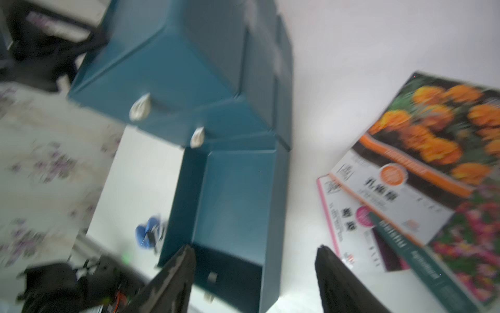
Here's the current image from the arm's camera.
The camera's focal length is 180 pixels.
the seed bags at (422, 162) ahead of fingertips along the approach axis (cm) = 11.5
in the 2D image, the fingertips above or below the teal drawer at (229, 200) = below
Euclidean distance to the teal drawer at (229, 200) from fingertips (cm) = 22.3
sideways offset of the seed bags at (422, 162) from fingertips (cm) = right 19.5
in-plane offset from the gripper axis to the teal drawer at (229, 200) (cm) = left 3.8 and down 11.9
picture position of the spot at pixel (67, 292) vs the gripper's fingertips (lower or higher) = lower
